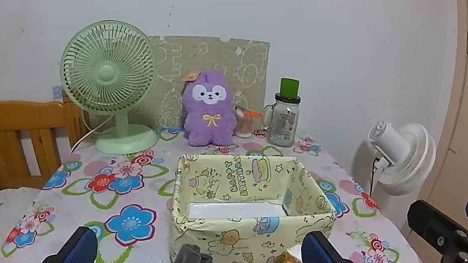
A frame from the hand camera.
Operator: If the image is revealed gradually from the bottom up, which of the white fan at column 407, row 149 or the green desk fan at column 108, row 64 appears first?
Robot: the white fan
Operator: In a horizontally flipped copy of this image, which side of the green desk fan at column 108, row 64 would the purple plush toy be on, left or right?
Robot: left
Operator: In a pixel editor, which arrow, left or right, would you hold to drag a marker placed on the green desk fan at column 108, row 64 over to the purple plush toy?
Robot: right
